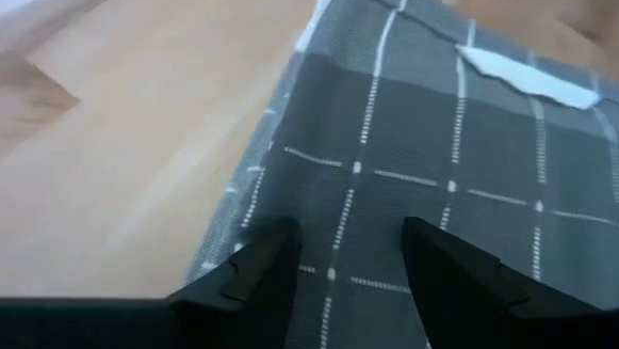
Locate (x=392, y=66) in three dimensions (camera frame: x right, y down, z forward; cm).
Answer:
(3.2, -4.2, 13.3)

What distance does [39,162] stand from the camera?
0.109 metres

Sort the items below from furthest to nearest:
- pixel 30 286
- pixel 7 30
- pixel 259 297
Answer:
1. pixel 7 30
2. pixel 30 286
3. pixel 259 297

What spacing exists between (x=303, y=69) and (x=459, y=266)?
0.286 feet

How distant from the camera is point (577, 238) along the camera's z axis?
0.402ft

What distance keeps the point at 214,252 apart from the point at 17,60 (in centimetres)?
9.9

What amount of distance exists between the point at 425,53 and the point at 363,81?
3.0 cm

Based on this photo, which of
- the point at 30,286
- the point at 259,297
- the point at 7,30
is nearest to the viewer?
the point at 259,297

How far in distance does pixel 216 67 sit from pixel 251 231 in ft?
0.244

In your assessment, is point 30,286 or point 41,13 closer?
point 30,286

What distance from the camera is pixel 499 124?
133 millimetres

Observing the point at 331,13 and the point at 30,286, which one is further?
the point at 331,13

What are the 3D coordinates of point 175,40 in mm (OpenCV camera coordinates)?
(-56, -56, 142)

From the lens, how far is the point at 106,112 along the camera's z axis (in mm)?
122

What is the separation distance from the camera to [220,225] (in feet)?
0.370

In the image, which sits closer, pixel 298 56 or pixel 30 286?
pixel 30 286

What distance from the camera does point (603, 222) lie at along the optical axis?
0.126 m

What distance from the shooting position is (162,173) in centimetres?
11.9

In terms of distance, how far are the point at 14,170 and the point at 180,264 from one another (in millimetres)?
59

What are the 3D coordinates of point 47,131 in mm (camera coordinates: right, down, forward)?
(-88, -14, 114)

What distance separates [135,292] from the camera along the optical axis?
0.103m

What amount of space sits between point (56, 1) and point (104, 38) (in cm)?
2.5

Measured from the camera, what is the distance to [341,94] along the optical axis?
0.127 metres
